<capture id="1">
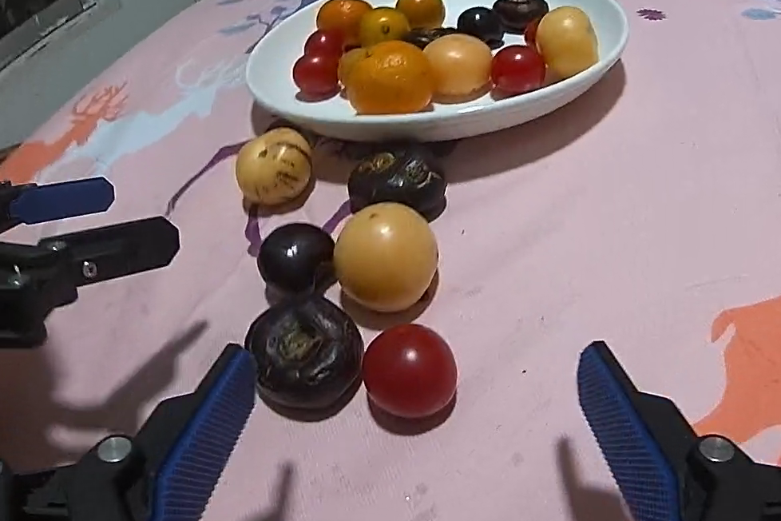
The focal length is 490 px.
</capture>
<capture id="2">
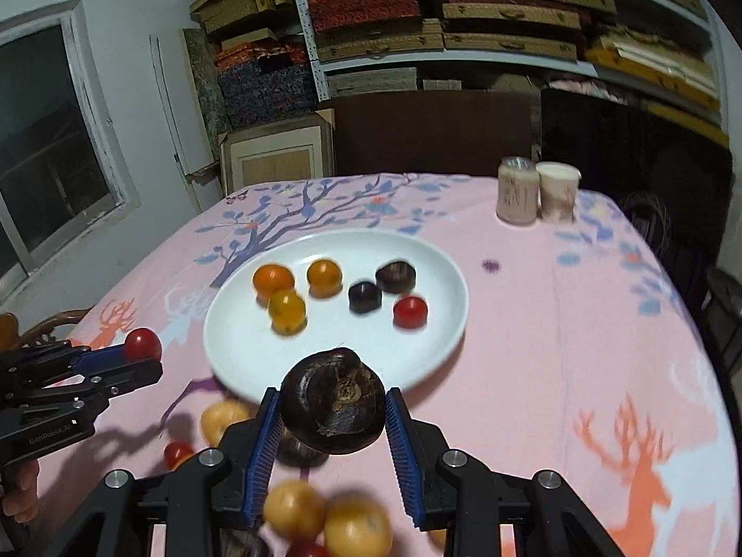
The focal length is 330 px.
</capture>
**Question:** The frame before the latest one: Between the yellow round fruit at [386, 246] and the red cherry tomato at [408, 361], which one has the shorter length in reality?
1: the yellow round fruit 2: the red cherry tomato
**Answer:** 2: the red cherry tomato

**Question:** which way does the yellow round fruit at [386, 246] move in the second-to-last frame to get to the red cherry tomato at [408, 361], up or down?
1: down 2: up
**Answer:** 1: down

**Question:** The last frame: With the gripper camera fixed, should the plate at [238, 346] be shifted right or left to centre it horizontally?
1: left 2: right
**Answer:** 2: right

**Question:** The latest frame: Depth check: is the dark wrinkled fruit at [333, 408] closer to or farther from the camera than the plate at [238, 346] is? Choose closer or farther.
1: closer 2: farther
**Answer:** 1: closer

